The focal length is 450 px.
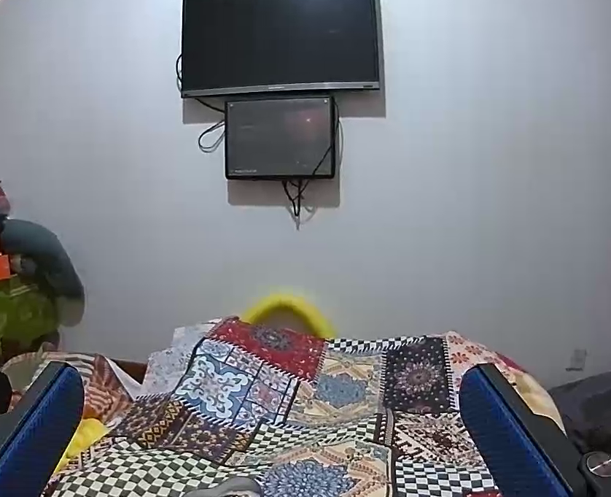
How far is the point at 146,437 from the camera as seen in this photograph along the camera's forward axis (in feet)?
2.098

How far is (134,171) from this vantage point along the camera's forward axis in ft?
5.612

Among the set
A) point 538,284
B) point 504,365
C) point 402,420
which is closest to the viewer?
point 402,420

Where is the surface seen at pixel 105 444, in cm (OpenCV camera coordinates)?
(-32.6, 33.0, 64.7)

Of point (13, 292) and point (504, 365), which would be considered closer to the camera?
point (504, 365)

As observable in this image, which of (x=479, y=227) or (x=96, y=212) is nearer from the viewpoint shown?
(x=479, y=227)

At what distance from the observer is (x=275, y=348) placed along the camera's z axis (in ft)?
3.244

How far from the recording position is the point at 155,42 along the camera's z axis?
1622mm

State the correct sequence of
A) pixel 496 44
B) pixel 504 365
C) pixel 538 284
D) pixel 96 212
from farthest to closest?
pixel 96 212 > pixel 538 284 > pixel 496 44 > pixel 504 365

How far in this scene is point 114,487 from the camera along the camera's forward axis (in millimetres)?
489

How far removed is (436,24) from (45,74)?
1687 mm

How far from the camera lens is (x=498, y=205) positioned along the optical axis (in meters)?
1.561

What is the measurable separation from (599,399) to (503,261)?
0.663 metres

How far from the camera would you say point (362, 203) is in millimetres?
1624

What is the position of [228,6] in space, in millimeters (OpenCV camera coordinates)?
(-273, -907, 1499)

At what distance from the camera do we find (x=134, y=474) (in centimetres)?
52.0

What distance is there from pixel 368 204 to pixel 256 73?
0.623 m

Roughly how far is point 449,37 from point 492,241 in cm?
77.0

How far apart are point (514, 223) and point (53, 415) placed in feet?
5.585

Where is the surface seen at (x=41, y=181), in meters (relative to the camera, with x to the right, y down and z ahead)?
(-1.184, -0.303, 1.766)

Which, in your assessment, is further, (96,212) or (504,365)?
(96,212)

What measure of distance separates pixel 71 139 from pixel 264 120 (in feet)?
2.898

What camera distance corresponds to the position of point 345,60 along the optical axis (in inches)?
58.49
